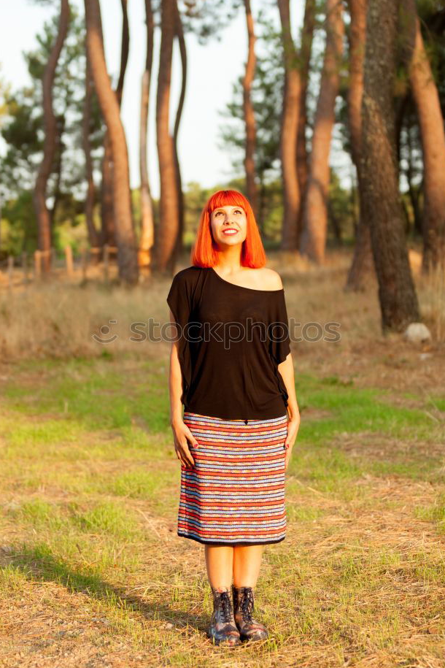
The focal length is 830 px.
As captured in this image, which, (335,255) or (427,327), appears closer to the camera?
(427,327)

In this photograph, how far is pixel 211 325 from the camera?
3295 mm

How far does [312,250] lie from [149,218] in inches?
306

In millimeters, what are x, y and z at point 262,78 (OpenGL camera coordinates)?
(2104, 13513, -43853)

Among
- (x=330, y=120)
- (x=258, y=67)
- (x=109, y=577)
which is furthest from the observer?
(x=258, y=67)

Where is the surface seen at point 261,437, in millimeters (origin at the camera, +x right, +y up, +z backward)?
(155, -412, -3296)

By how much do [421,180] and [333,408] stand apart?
32077 mm

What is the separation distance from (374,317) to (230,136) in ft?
138

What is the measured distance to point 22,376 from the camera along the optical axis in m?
10.5

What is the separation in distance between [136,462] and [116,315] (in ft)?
25.5

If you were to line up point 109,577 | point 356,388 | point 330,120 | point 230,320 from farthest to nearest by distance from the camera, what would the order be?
point 330,120 → point 356,388 → point 109,577 → point 230,320

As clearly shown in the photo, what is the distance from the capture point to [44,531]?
4.85 meters

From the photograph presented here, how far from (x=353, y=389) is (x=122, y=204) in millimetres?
12867

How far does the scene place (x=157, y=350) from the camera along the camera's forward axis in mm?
12486

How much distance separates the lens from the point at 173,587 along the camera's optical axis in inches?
159

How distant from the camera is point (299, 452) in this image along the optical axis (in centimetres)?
663

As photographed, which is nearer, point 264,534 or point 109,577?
point 264,534

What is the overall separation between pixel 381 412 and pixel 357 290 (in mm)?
8474

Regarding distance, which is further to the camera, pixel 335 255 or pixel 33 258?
pixel 33 258

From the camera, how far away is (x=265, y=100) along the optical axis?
152 ft

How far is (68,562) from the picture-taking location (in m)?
4.38

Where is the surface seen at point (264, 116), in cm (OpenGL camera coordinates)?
(234, 1214, -4626)

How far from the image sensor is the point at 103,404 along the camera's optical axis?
8680 mm
